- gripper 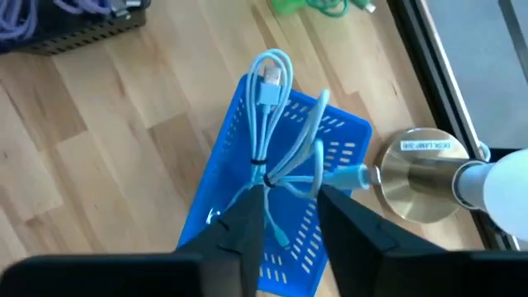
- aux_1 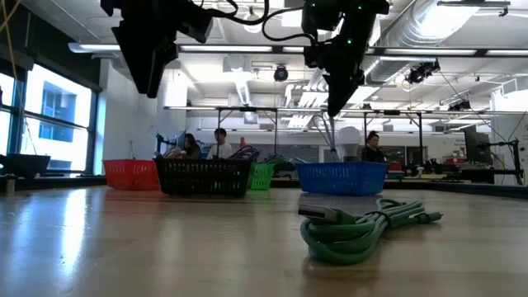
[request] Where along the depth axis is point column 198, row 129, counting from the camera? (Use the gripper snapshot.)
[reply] approx. 25 centimetres
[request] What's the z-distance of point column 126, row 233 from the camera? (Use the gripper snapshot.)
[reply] approx. 24 centimetres
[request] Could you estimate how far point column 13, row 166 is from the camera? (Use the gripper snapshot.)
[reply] approx. 22 centimetres
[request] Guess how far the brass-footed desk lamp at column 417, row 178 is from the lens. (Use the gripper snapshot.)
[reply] approx. 26 centimetres
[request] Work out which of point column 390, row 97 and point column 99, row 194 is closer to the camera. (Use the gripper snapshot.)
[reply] point column 99, row 194
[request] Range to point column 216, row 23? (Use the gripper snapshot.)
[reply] approx. 25 centimetres
